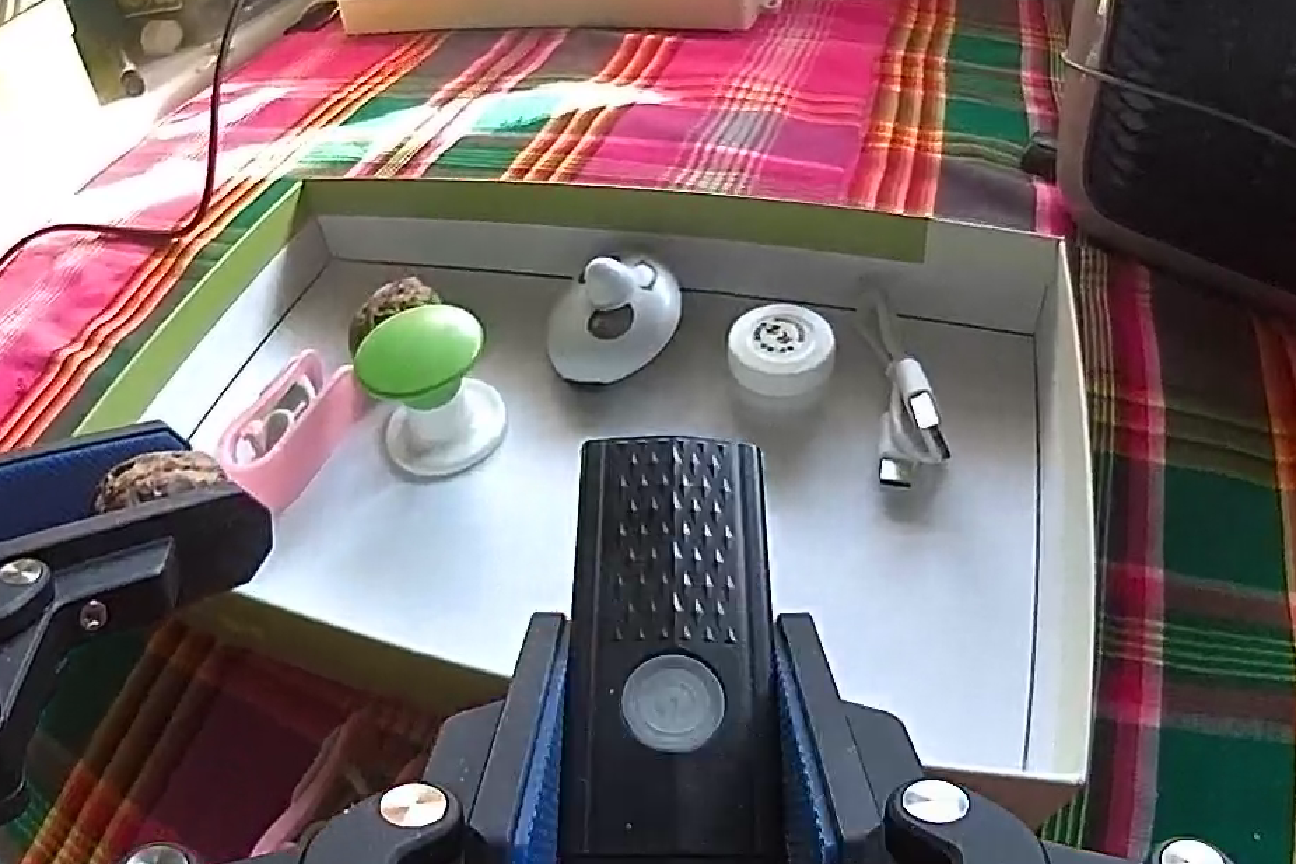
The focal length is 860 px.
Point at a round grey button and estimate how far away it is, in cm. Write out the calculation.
Position in the image: (671, 699)
Endpoints: (636, 667), (708, 739)
Span in pixels = √((708 − 636)² + (739 − 667)²) = 102 px
Actual span ≈ 1.3 cm
Depth = focal length × actual span ÷ span in pixels = 860 × 1.3 ÷ 102 = 11.0 cm
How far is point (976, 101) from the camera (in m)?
0.335
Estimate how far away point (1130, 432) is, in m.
0.207
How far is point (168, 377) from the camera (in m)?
0.221
